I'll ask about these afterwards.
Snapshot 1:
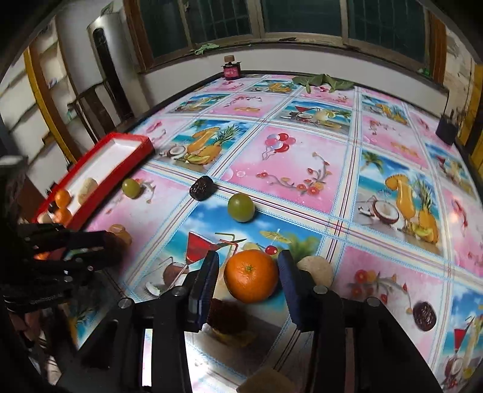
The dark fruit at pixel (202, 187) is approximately 28 millimeters in width.
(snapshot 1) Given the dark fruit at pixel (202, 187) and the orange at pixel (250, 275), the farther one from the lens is the dark fruit.
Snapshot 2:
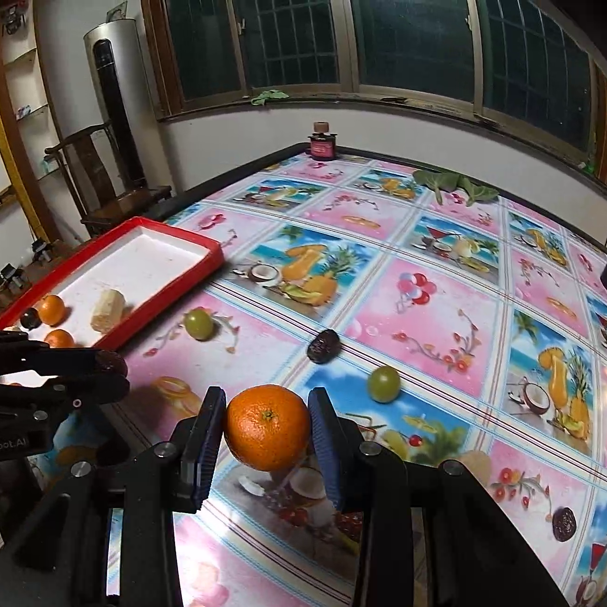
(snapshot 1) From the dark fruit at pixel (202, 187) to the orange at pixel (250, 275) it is 110 millimeters.
